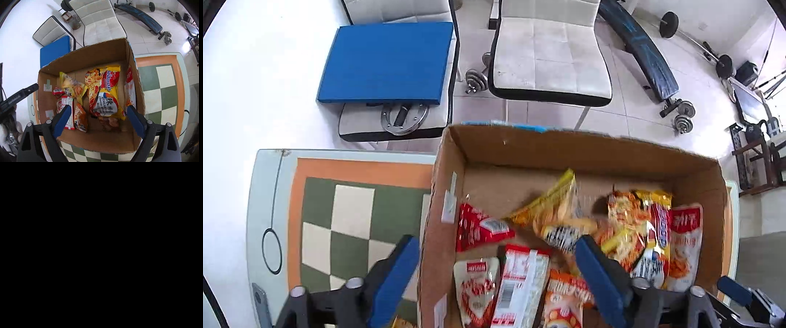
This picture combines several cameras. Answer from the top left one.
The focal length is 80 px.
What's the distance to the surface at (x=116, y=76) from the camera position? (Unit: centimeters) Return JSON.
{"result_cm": 20.4}
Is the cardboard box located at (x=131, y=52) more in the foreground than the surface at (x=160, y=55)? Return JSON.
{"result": true}
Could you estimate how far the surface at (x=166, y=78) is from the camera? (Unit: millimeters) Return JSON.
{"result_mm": 189}
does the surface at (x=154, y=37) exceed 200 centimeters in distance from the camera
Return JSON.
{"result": false}
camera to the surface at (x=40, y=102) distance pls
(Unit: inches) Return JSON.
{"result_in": 8.8}
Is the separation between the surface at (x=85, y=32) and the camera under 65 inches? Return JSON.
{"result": true}
